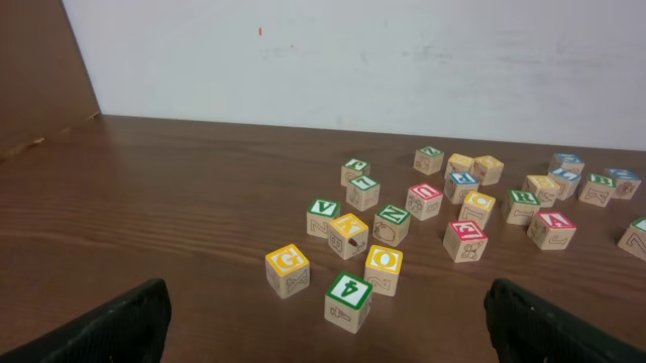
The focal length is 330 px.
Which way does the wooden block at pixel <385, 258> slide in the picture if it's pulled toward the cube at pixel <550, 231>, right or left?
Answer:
right
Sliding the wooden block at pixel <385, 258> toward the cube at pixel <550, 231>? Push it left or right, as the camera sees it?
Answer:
right
